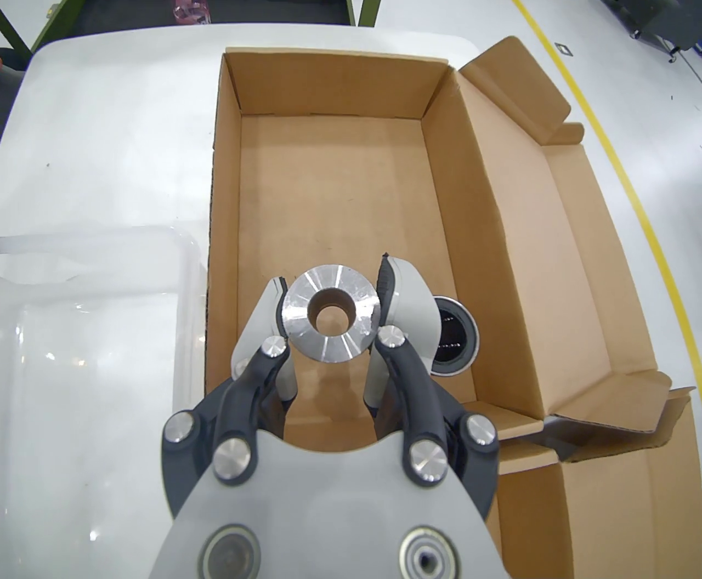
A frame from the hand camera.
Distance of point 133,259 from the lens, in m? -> 0.160 meters
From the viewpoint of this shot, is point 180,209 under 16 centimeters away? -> No
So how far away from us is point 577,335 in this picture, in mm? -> 236 millimeters
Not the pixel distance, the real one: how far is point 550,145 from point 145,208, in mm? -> 505 millimeters
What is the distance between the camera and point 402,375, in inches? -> 3.1 inches
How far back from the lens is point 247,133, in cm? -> 26.9 centimeters
